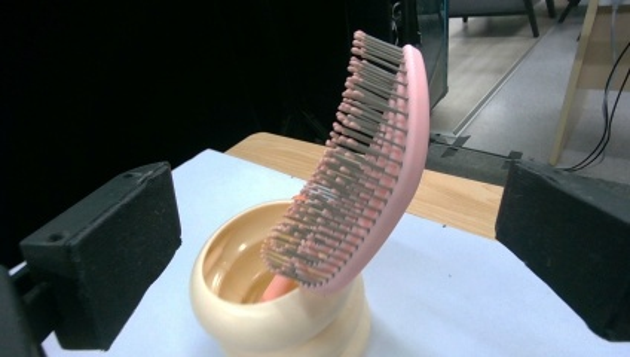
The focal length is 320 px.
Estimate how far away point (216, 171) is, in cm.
47.0
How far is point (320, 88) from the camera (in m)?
1.351
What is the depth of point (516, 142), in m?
1.588
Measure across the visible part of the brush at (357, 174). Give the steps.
Physical size ≈ 10.9 cm
Endpoints: (309, 289), (412, 47)
Size in the image = √((412 − 309)² + (289 − 47)²) = 263 px
